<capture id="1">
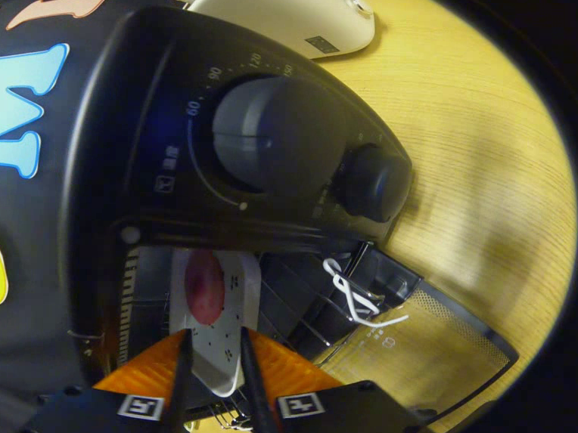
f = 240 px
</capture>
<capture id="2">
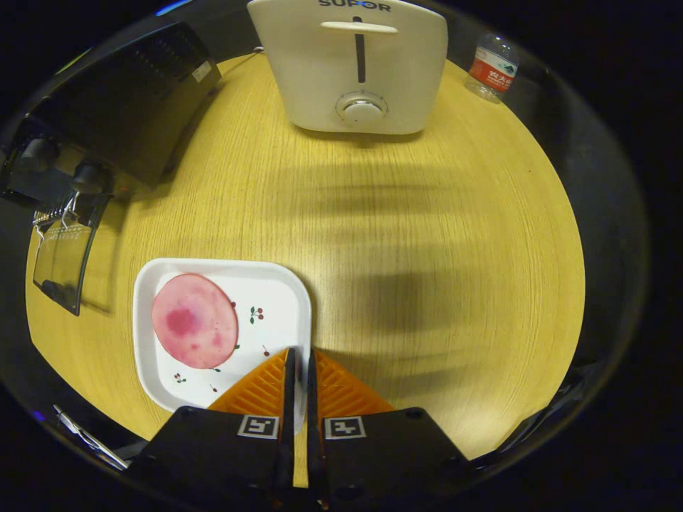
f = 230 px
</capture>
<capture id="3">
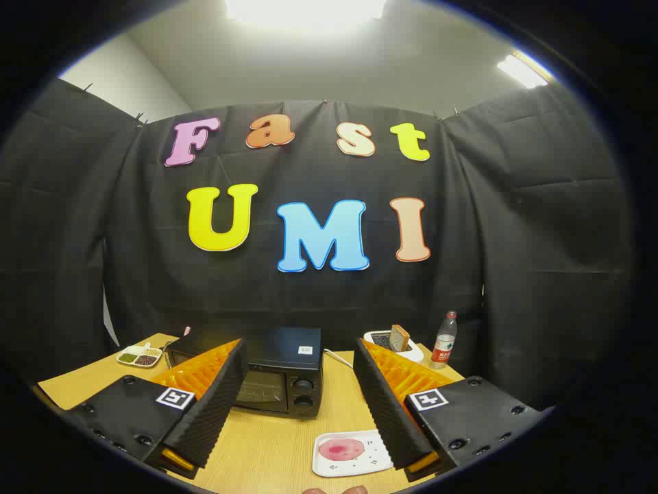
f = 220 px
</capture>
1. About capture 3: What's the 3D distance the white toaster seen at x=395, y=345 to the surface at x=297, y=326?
Approx. 430 mm
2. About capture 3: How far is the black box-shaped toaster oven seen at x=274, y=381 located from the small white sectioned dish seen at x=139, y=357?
Approx. 561 mm
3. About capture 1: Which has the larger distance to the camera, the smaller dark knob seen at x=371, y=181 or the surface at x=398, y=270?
The surface at x=398, y=270
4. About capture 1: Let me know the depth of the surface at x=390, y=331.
Approx. 128 mm
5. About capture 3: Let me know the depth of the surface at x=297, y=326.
Approx. 808 mm
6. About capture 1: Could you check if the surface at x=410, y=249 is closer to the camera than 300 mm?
Yes
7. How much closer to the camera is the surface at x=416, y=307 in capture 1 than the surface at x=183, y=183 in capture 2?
60 mm
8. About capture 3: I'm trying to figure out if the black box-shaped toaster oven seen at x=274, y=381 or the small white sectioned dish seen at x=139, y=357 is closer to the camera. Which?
The black box-shaped toaster oven
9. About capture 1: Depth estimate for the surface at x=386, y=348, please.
Approx. 126 mm
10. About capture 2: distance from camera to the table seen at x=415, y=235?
Approx. 162 mm
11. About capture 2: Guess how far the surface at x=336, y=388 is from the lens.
Approx. 98 mm
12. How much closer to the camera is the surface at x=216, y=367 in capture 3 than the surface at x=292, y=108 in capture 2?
60 mm
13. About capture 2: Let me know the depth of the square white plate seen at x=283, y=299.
Approx. 153 mm
